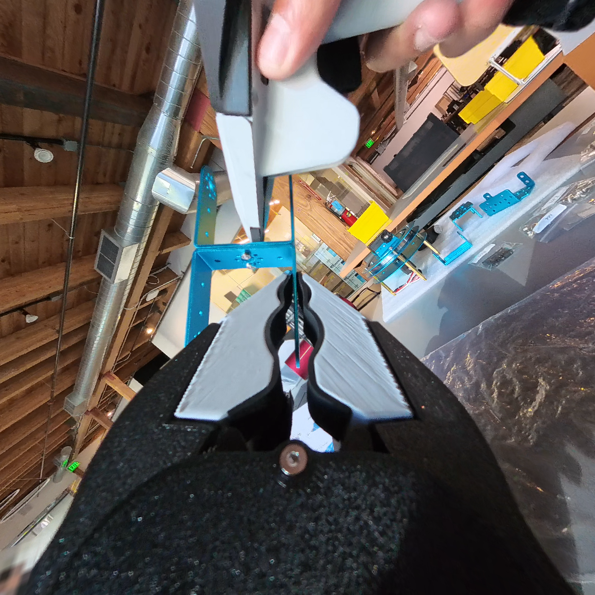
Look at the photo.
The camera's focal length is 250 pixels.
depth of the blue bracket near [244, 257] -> about 14.6 centimetres
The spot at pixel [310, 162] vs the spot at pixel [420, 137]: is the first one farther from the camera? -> no
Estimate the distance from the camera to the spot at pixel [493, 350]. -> about 20.4 centimetres
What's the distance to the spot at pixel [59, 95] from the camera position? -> about 181.3 centimetres
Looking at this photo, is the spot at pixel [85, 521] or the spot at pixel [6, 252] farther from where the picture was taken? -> the spot at pixel [6, 252]
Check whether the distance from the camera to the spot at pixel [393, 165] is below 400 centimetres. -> yes
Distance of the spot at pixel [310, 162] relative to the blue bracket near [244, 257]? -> about 6.1 centimetres
